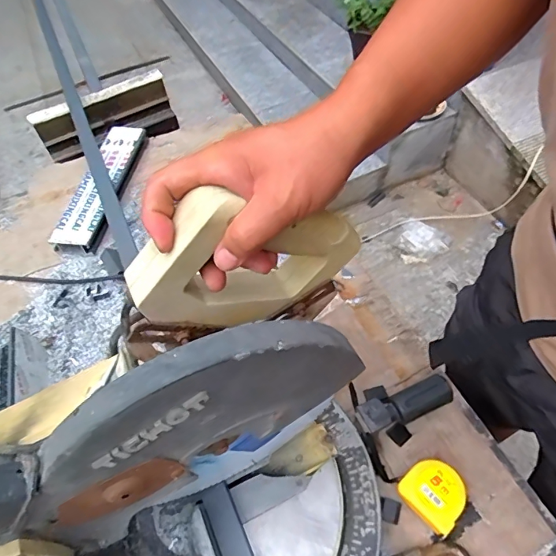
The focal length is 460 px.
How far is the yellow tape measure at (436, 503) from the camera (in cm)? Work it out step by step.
Edges: (411, 467), (460, 516)
True size: about 8.2 cm
Apparent size = sqrt((460 - 411)^2 + (516 - 467)^2) = 69 px
Depth = focal length * true size / apparent size = 460 * 8.2 / 69 = 54.7 cm
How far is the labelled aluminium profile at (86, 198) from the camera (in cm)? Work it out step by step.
Edges: (136, 127), (68, 253)
True size: about 28.7 cm
Apparent size = sqrt((136 - 68)^2 + (253 - 127)^2) = 143 px
Depth = focal length * true size / apparent size = 460 * 28.7 / 143 = 92.3 cm
